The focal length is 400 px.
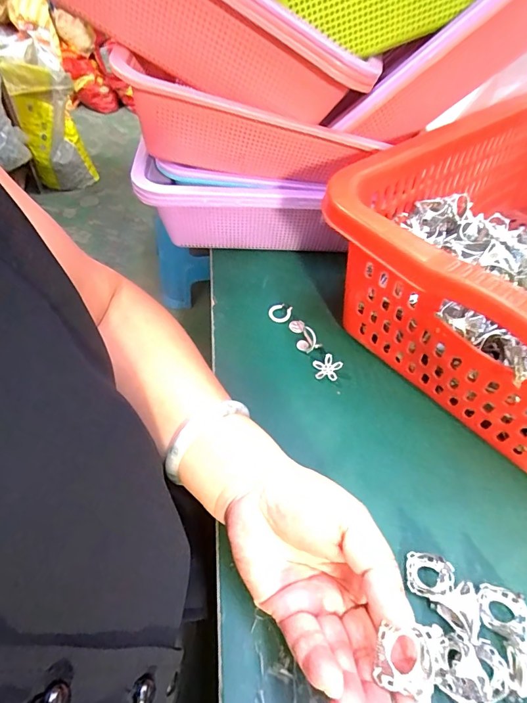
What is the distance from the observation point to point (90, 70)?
2.26 metres

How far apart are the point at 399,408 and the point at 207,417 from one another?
180 millimetres

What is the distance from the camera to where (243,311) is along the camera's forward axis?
1.339 feet

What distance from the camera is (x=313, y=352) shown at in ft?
1.24

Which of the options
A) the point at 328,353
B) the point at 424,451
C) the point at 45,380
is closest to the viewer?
the point at 45,380

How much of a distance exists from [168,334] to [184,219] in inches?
6.77

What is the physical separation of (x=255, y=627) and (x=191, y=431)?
123 millimetres

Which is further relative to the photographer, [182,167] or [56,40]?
[56,40]

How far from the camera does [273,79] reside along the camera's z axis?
320 mm

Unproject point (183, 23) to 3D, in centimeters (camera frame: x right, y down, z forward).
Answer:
(-6.2, -25.3, 30.6)

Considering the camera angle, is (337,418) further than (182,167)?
No

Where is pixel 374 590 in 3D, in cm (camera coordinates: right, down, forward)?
(5.2, 11.1, 18.5)

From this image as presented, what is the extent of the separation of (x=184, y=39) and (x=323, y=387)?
0.31 m

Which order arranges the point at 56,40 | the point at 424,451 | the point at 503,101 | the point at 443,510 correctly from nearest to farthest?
1. the point at 443,510
2. the point at 424,451
3. the point at 503,101
4. the point at 56,40

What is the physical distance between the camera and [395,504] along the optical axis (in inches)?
11.66

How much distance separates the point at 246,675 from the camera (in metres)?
0.23

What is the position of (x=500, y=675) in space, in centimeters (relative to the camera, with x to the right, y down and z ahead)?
(13.6, 18.5, 22.7)

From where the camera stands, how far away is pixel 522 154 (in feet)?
1.63

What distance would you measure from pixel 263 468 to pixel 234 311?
204 millimetres

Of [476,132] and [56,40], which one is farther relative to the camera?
[56,40]

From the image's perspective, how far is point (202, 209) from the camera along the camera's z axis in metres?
0.40

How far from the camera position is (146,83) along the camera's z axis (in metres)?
0.32

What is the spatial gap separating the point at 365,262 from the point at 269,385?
133 mm
